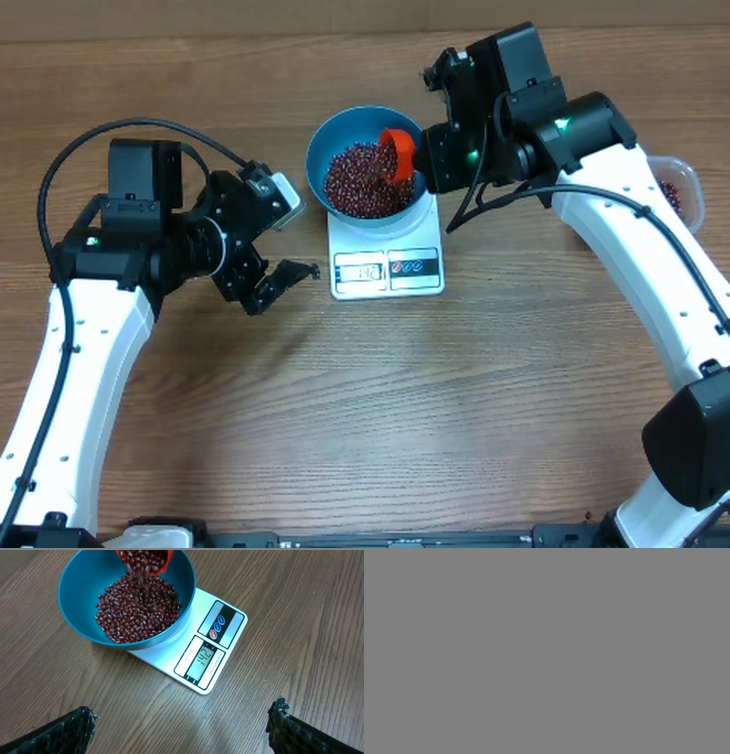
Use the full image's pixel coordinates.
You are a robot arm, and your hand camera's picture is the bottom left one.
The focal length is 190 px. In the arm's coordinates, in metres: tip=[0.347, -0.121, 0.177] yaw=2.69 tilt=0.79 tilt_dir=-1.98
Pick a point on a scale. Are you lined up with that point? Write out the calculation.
Scale: pixel (211, 647)
Spot straight below the gripper: (186, 717)
Gap right in the picture: about 0.038 m
Gap up in the picture: about 0.102 m
Picture right, in the arm's axes = (cos(yaw), sin(yaw)) = (cos(2.69), sin(2.69)) = (-0.900, 0.436)
Picture up, in the arm's axes = (-sin(yaw), cos(yaw)) = (-0.436, -0.900)
Move = gap right * picture right + gap up * picture up = 0.038 * (-0.900, 0.436) + 0.102 * (-0.436, -0.900) = (-0.079, -0.075) m
Goal = tip + move = (0.347, -0.121) + (-0.079, -0.075) = (0.268, -0.196) m
Length of the move = sqrt((-0.079)^2 + (-0.075)^2) = 0.109 m
Lined up (within 0.02 m)? 0.109 >= 0.02, so no
